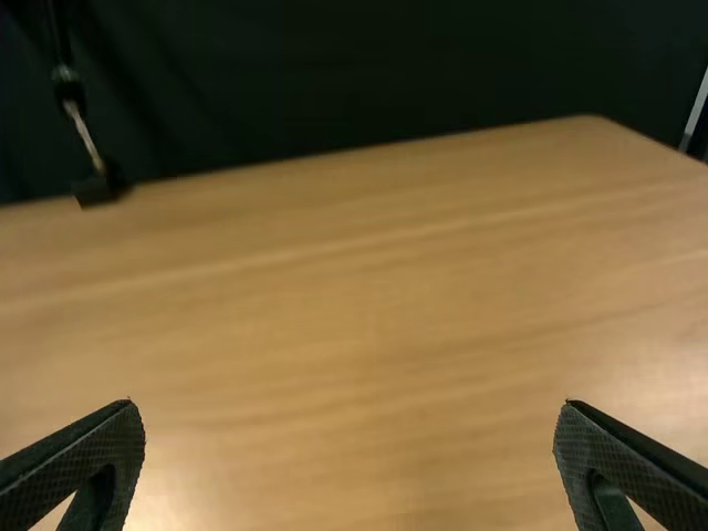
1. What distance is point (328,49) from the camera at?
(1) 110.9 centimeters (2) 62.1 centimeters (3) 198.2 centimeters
2
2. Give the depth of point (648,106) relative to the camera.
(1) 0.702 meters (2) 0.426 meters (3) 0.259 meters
1
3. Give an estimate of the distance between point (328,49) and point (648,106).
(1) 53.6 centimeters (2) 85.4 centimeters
1
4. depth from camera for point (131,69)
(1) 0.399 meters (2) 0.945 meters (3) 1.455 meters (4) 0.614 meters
4
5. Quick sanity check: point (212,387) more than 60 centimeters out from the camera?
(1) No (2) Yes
1
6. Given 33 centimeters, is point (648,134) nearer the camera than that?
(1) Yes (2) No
2
